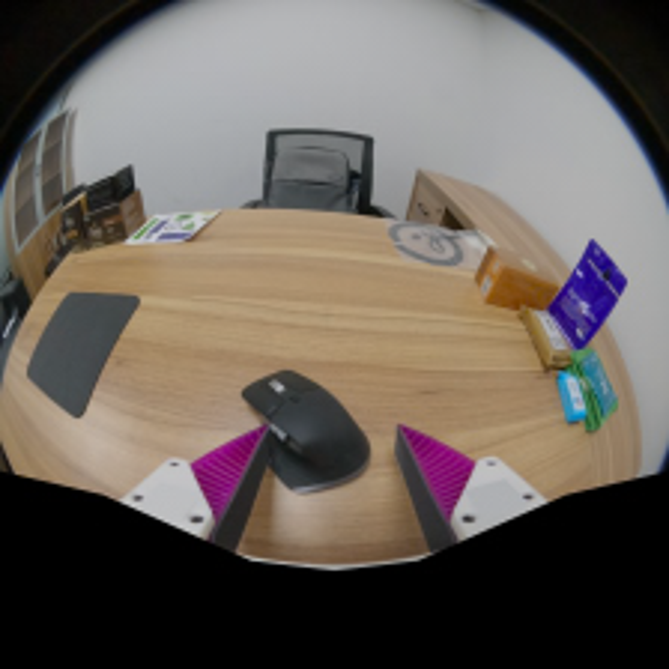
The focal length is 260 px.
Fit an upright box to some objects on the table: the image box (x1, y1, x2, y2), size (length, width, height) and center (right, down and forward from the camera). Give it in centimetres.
- black computer mouse: [242, 370, 370, 493]; [10.7, 7.4, 4.5]; [-2.3, 7.5, 20.3] cm

